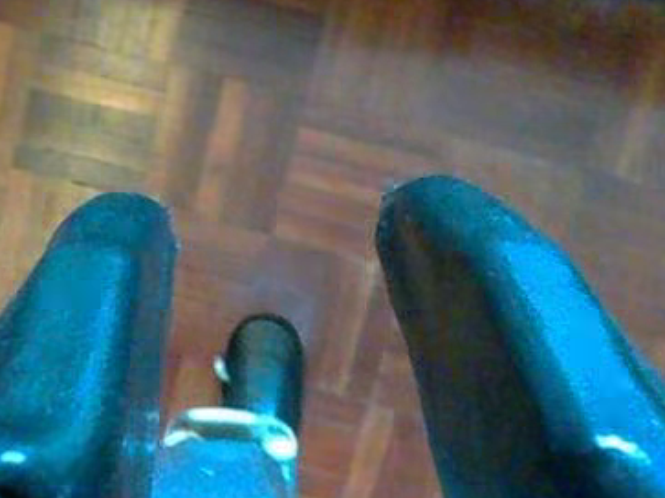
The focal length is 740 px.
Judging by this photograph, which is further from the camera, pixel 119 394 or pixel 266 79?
pixel 266 79

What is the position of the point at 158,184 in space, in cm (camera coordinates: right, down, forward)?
(-16.3, -6.1, 68.4)

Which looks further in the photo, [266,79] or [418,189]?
[266,79]

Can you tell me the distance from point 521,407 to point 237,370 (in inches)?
22.83

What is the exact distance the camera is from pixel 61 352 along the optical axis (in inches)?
2.39

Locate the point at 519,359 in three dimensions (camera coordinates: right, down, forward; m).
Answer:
(0.016, 0.010, 0.065)

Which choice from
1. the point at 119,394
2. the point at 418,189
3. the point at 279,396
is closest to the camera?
the point at 119,394

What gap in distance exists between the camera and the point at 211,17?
2.225 feet

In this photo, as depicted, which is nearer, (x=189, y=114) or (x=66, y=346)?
(x=66, y=346)

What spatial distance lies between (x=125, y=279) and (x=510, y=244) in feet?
0.124

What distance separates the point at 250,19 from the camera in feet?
2.226

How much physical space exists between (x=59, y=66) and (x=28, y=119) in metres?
0.058

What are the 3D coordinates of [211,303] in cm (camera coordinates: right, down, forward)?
(-11.5, 5.1, 68.9)

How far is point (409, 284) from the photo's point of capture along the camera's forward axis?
94mm

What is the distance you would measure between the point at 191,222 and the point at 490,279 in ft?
2.077

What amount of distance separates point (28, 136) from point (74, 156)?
4.8 cm

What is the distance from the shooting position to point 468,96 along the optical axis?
0.683m

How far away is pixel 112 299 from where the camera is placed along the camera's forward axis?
0.067 metres

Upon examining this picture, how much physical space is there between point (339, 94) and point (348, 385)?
26.8cm

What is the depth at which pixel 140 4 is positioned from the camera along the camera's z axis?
2.221 feet

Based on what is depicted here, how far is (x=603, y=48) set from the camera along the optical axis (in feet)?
2.243

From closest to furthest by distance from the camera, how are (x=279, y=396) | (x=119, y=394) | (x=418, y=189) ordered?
(x=119, y=394) < (x=418, y=189) < (x=279, y=396)

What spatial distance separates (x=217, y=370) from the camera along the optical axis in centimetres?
68.2
